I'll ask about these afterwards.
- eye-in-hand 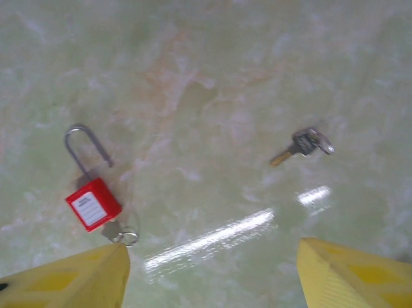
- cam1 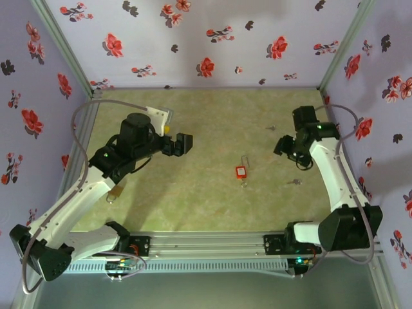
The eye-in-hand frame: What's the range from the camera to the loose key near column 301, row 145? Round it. The loose key near column 301, row 145 lies at roughly 24 cm from the camera.
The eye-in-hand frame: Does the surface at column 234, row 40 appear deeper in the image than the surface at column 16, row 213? no
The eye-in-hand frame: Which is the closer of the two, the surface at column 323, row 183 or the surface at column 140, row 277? Measured from the camera, the closer of the surface at column 323, row 183 and the surface at column 140, row 277 is the surface at column 323, row 183.
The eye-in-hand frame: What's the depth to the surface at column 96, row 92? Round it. The estimated depth of the surface at column 96, row 92 from the camera is 26 cm.
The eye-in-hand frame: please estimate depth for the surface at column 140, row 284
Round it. Along the camera's viewing axis, the surface at column 140, row 284 is 30 cm out.
